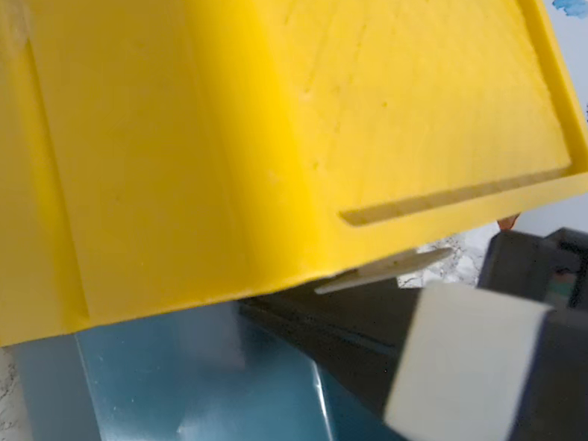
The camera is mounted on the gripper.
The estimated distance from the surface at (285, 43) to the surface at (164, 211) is 36 mm.
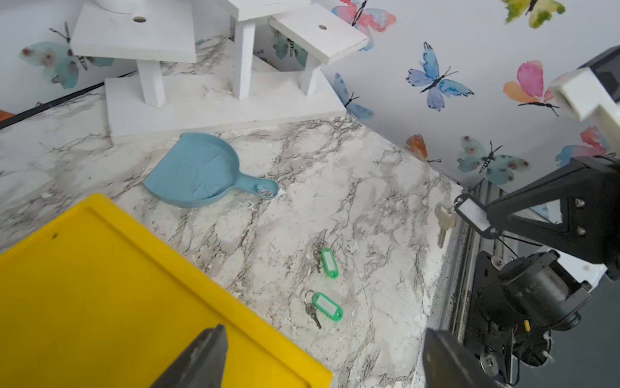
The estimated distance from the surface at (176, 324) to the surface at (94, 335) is 41 mm.
